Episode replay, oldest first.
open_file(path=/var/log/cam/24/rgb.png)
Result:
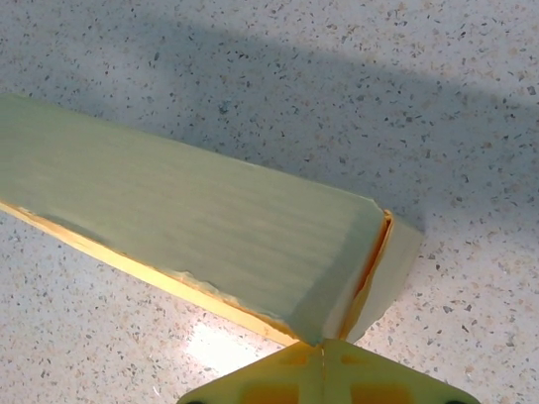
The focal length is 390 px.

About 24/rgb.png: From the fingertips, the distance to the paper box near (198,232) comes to 1.8in.
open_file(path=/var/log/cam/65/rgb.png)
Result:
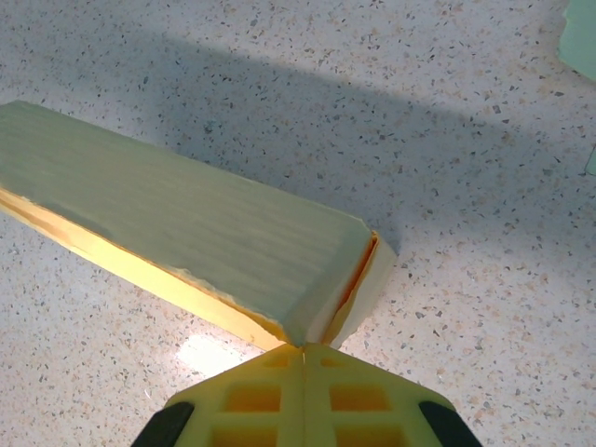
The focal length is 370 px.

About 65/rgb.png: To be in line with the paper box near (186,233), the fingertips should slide 1.4in left.
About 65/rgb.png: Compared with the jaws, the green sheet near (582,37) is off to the right.
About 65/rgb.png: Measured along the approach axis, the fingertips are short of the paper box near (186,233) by 1.1in.
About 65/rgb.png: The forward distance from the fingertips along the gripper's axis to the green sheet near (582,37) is 4.6in.
